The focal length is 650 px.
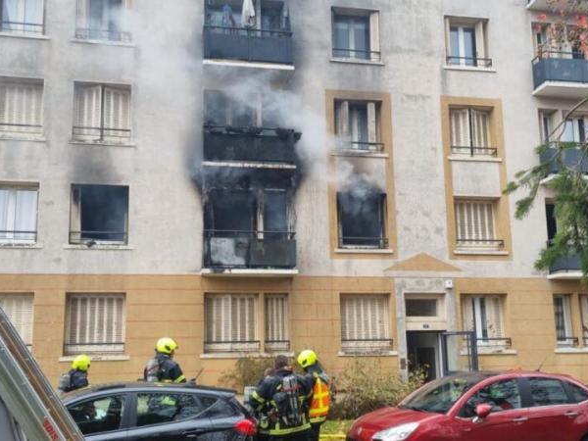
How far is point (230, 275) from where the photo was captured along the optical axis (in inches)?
658

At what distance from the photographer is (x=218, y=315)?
1697 centimetres

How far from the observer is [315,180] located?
705 inches

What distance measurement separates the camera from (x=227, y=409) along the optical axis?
25.7 feet

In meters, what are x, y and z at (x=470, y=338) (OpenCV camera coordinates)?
(4.60, 3.07, 17.12)

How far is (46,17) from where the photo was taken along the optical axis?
17088mm

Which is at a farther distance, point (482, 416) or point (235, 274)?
point (235, 274)

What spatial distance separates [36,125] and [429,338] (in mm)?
12183

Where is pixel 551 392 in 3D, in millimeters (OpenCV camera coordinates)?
(3747, 2507, 9615)

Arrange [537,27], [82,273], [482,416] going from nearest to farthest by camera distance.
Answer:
[482,416] → [82,273] → [537,27]

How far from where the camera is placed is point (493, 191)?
62.6 feet

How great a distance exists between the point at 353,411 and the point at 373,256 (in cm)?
426

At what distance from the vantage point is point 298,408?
808 centimetres

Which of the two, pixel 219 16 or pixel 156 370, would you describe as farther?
pixel 219 16

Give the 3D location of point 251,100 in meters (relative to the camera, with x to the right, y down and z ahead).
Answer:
(-1.18, -3.32, 18.05)

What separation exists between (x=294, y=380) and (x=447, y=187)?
11850 millimetres

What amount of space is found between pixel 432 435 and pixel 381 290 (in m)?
9.29

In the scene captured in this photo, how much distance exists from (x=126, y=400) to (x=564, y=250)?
743cm

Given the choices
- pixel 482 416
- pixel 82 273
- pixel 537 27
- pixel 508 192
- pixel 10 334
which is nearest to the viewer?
pixel 10 334

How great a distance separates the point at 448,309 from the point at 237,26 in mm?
9727

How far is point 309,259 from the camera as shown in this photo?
17485mm

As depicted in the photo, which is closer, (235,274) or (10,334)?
(10,334)

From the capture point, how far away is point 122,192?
1702cm
